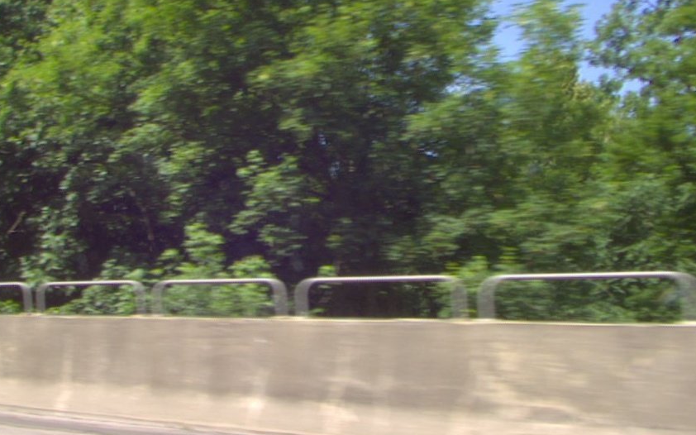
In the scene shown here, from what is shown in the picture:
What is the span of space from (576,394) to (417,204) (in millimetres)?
7828

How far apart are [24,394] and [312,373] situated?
4078 millimetres

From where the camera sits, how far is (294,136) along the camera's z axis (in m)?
15.6

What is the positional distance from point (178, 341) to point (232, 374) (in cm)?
82

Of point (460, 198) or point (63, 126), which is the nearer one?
point (460, 198)

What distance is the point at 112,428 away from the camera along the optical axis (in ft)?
28.0

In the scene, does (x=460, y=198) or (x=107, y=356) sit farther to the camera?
(x=460, y=198)

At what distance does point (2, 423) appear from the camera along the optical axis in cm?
879

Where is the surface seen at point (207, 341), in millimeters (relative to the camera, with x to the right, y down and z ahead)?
(-1533, 1291, 8689)

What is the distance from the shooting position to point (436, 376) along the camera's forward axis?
25.0 ft

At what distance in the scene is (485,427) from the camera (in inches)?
289

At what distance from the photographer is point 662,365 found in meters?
6.93

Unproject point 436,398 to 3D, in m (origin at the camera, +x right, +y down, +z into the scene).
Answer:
(0.80, 1.61, 7.59)

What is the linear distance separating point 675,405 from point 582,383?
705 mm

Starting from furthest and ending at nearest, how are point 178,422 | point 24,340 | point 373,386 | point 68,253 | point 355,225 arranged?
point 68,253 → point 355,225 → point 24,340 → point 178,422 → point 373,386

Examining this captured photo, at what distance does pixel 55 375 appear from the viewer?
9.56 m

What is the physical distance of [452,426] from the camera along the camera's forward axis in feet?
24.5

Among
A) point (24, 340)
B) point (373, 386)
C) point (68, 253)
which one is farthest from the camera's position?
point (68, 253)

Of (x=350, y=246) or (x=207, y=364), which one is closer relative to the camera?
(x=207, y=364)

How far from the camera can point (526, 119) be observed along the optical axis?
13590mm

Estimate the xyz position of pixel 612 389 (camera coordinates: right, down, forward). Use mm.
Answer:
(2154, 1386, 7015)

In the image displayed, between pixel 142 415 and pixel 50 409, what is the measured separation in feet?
4.63

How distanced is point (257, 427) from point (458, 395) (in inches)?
82.5
